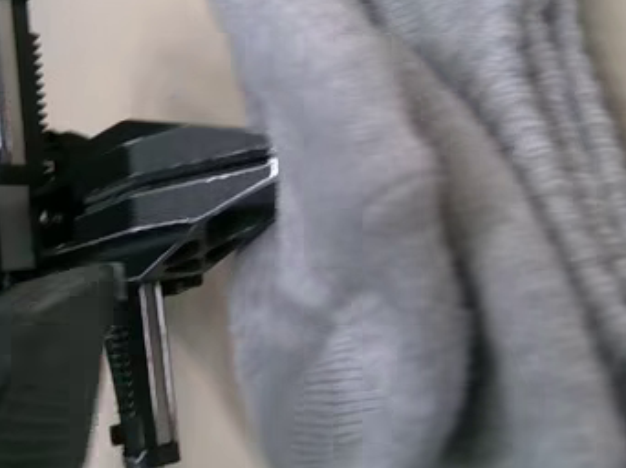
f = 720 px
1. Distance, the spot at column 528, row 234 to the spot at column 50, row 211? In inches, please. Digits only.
4.9
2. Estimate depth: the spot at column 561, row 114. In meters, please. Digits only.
0.083
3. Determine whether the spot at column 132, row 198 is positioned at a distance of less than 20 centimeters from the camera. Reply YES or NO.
YES
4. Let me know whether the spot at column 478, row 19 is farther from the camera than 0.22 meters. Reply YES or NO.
NO
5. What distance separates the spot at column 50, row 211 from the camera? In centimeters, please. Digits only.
16.7
